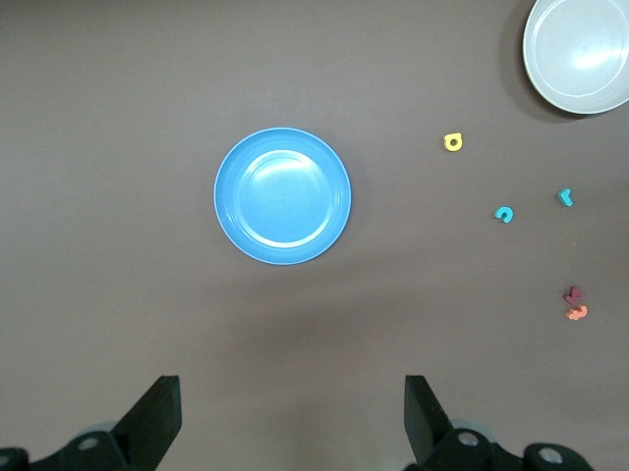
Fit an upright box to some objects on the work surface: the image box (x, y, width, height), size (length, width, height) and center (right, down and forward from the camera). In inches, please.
blue plate: [214, 128, 137, 137]; [7.7, 7.5, 0.7]; [-1.8, -2.2, 22.2] in

